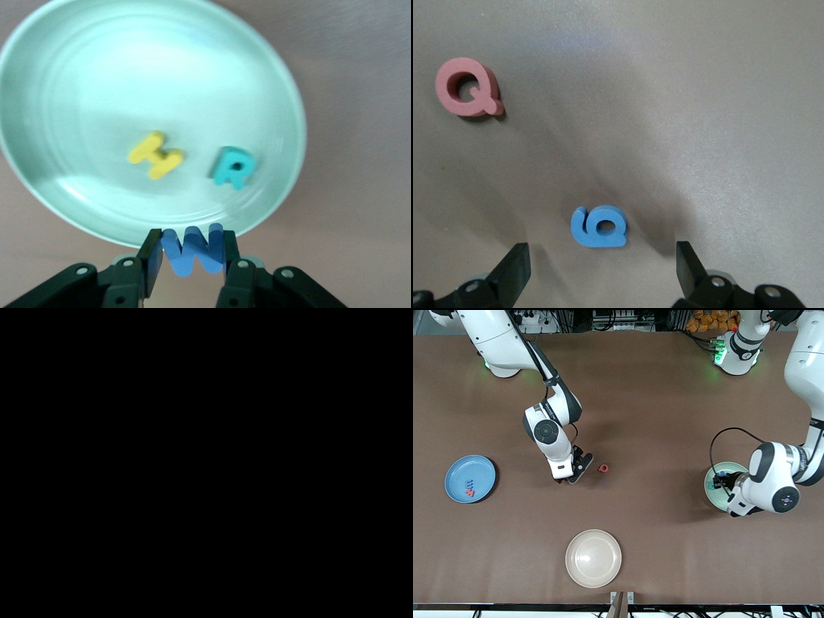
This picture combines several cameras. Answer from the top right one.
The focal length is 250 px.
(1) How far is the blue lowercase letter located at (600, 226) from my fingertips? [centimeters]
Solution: 2.0 centimeters.
